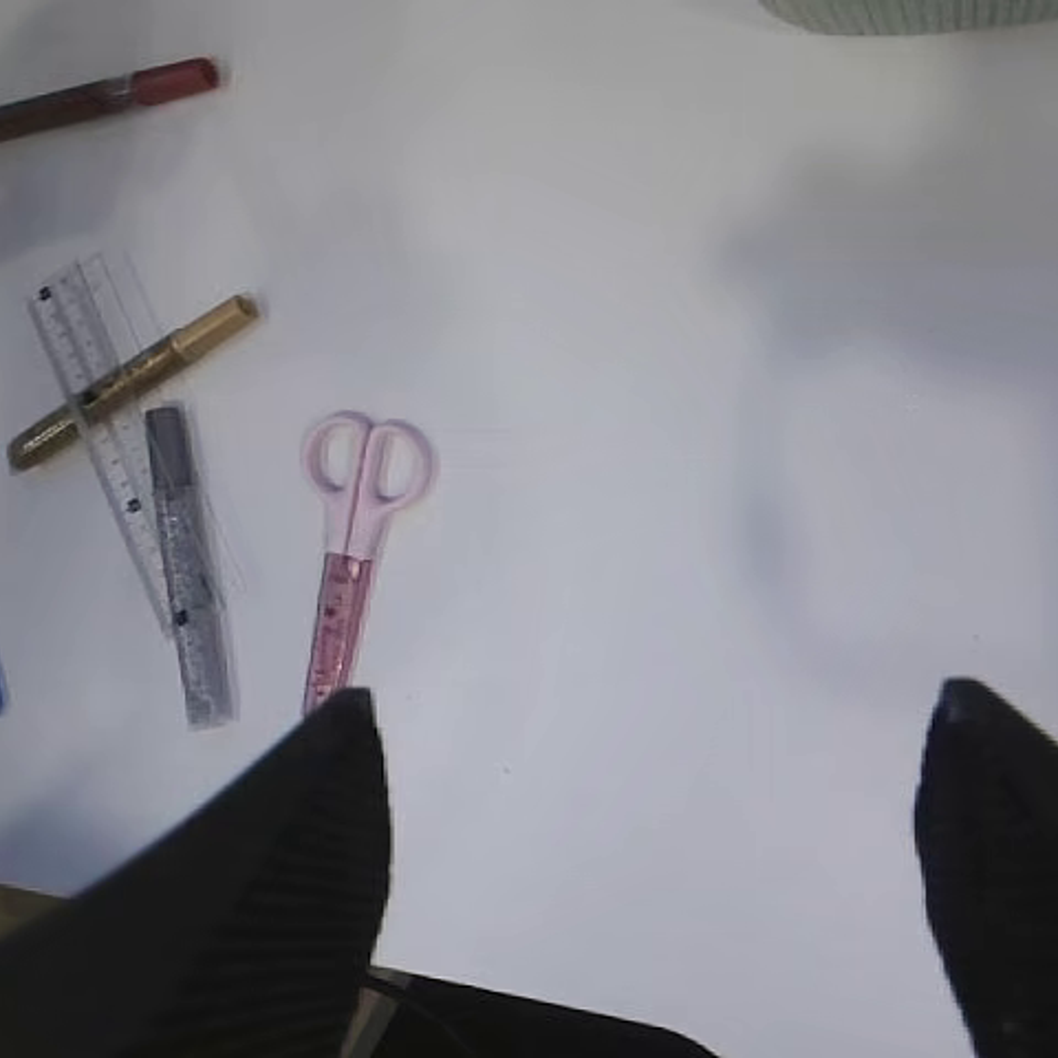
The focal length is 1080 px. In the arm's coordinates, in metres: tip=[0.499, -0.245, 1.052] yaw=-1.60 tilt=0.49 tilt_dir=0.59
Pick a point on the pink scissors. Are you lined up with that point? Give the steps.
Pink scissors: pixel (347, 563)
Where the gripper would land: (857, 536)
Offset right in the image: about -0.198 m
Offset up in the image: about -0.013 m
Image right, in the arm's axes = (cos(yaw), sin(yaw)) = (cos(-1.60), sin(-1.60)) = (-0.029, -1.000)
Image up, in the arm's axes = (-sin(yaw), cos(yaw)) = (1.000, -0.029)
Move = offset right * image right + offset up * image up = -0.198 * (-0.029, -1.000) + (-0.013) * (1.000, -0.029) = (-0.007, 0.198) m
New position = tip + move = (0.499, -0.245) + (-0.007, 0.198) = (0.492, -0.047) m
Length of the move = sqrt((-0.007)^2 + 0.198^2) = 0.198 m
Lined up (within 0.02 m)? 0.198 >= 0.02, so no
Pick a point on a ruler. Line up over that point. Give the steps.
Ruler: pixel (89, 355)
Where the gripper would land: (857, 536)
Offset right in the image: about -0.322 m
Offset up in the image: about 0.072 m
Image right, in the arm's axes = (cos(yaw), sin(yaw)) = (cos(-1.60), sin(-1.60)) = (-0.029, -1.000)
Image up, in the arm's axes = (-sin(yaw), cos(yaw)) = (1.000, -0.029)
Move = offset right * image right + offset up * image up = -0.322 * (-0.029, -1.000) + 0.072 * (1.000, -0.029) = (0.081, 0.320) m
New position = tip + move = (0.499, -0.245) + (0.081, 0.320) = (0.580, 0.075) m
Length of the move = sqrt(0.081^2 + 0.320^2) = 0.330 m
Lined up before moving (within 0.02 m)? 0.330 >= 0.02, so no
